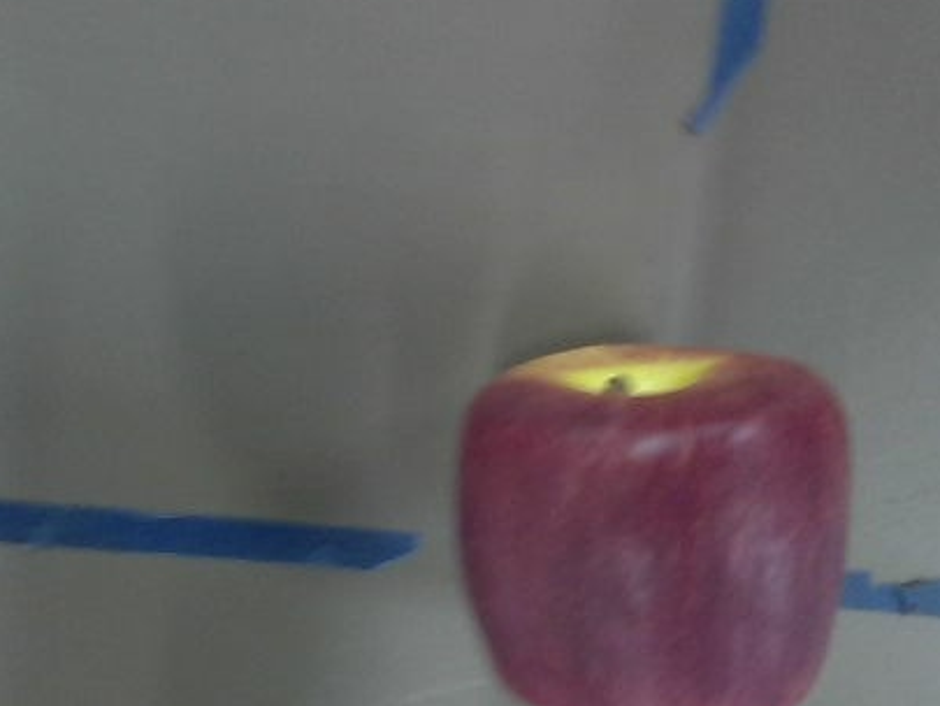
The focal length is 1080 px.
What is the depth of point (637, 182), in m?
0.232
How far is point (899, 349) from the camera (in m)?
0.247
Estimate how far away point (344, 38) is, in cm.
22.0
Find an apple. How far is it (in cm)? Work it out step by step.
Location: (655, 491)
Edge pixels: (460, 543), (843, 543)
Size in pixels = 843 - 460 = 383 px
True size ≈ 7.1 cm
Distance from the camera = focal length × true size / size in pixels = 1080 × 7.1 / 383 = 20.0 cm
